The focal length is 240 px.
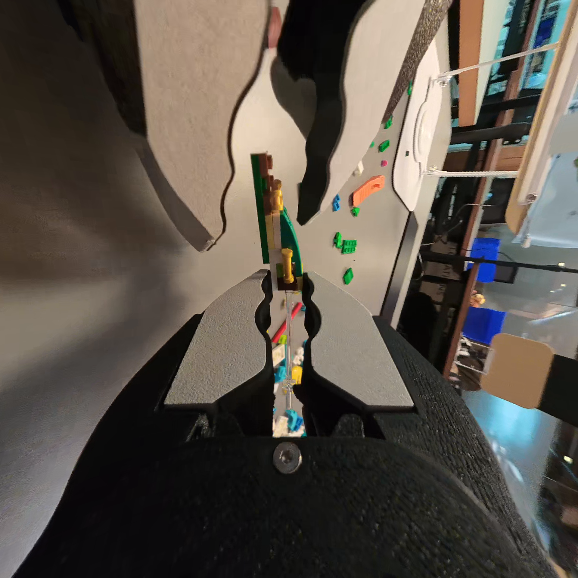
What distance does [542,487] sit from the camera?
8.681ft

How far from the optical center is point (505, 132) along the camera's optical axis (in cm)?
55.6

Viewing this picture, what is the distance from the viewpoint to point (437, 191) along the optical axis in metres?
2.587

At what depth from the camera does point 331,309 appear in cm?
9.5

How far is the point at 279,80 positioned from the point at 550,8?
18.863 feet

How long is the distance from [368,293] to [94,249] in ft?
1.177

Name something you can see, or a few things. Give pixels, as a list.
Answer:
- clear rod [288, 345]

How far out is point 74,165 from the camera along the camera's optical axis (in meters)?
0.095

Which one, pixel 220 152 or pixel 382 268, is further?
pixel 382 268

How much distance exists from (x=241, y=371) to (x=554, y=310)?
4.147m

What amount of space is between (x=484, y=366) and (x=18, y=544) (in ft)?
5.812

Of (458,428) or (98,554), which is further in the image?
(458,428)

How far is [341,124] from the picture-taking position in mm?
86

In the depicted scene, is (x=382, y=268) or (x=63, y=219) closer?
(x=63, y=219)

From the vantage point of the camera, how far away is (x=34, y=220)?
9.0cm

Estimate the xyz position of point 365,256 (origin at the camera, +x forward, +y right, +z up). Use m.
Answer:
(0.352, 0.112, 0.047)

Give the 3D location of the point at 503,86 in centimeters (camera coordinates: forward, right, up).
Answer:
(236.2, 208.6, 196.9)

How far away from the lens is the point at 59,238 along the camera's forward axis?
0.097 meters
